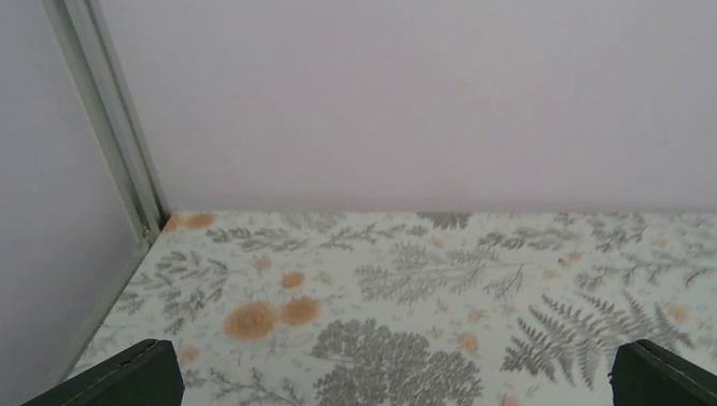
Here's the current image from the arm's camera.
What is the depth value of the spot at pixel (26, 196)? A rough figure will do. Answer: About 0.38 meters.
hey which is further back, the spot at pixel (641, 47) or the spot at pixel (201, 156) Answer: The spot at pixel (201, 156).
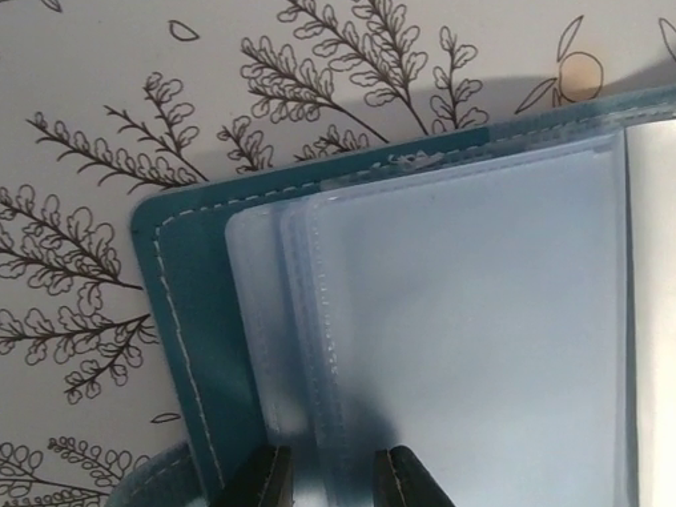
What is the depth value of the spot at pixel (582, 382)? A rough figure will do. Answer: About 0.11 meters.
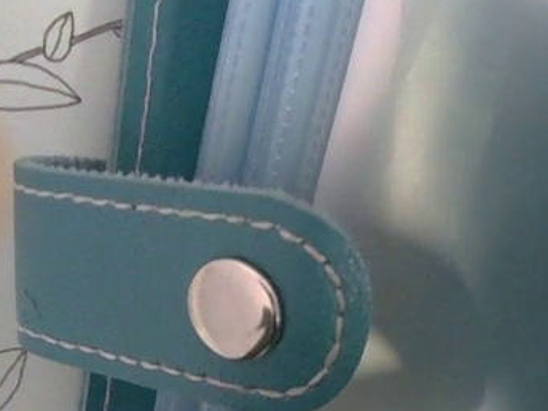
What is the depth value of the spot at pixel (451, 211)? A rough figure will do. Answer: About 0.09 meters.
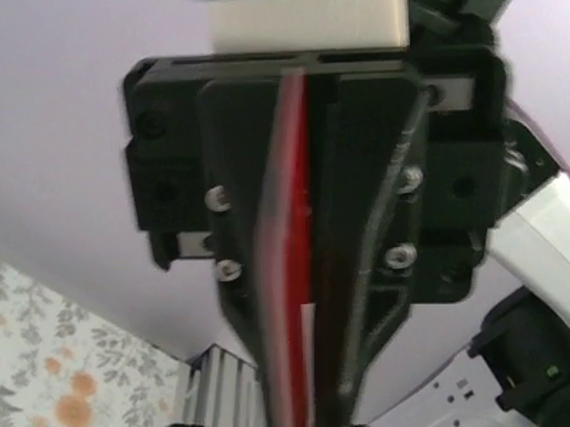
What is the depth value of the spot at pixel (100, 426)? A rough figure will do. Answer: About 0.62 meters.
